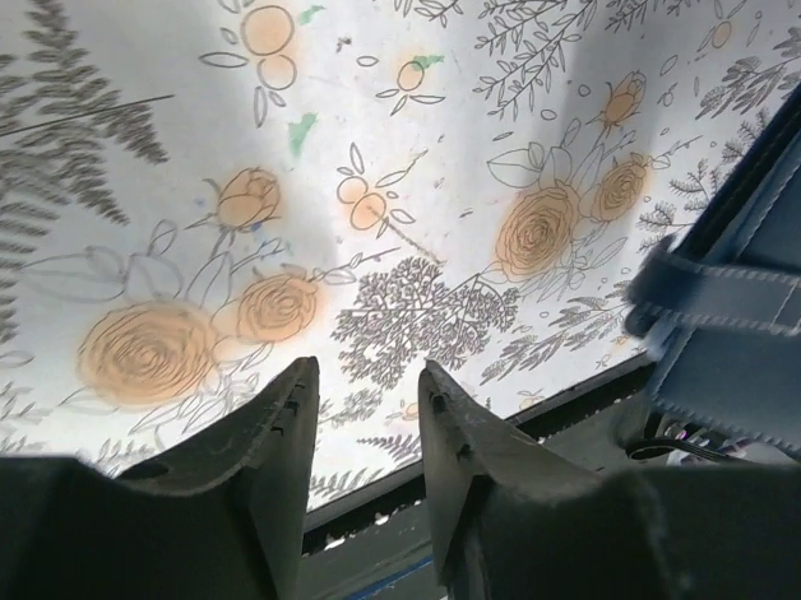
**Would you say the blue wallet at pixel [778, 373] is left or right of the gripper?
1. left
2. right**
2.

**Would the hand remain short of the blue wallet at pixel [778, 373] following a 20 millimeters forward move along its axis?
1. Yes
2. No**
2.

